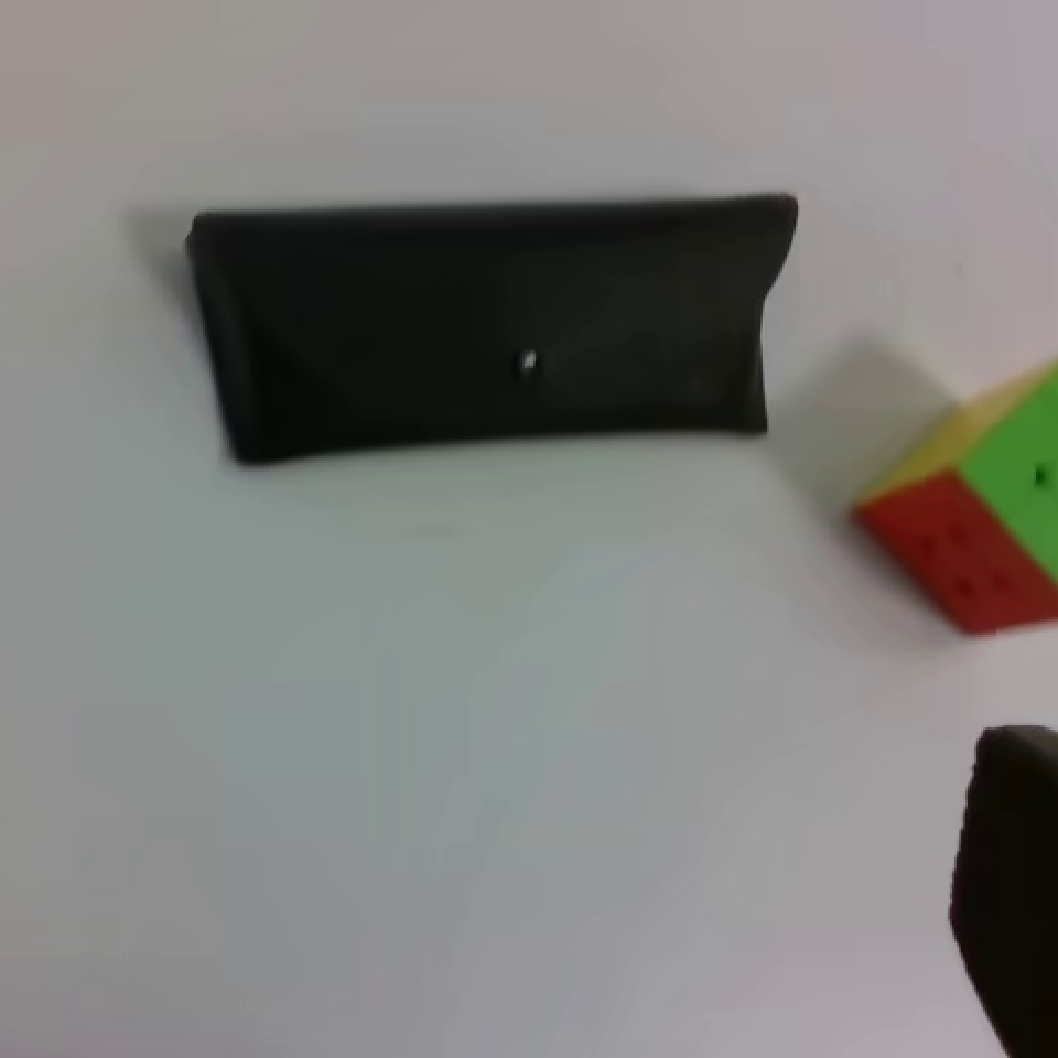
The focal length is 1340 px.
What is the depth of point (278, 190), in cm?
39.9
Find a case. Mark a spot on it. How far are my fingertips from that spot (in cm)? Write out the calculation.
Where the fingertips would meet: at (409, 844), depth ≈ 12.0 cm
Case: at (490, 322), depth ≈ 37.1 cm
Forward = object depth − fingertip depth = 37.1 − 12.0 = 25.1 cm
Right of the fingertips ≈ 3.0 cm
Down from the fingertips ≈ -8.6 cm
Total distance = √(forward² + right² + down²) = √(25.1² + 3.0² + (-8.6)²) = 26.7 cm
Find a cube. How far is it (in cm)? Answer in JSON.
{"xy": [979, 512], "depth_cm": 35.5}
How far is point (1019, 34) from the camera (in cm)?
44.8
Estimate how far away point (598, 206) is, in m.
0.384
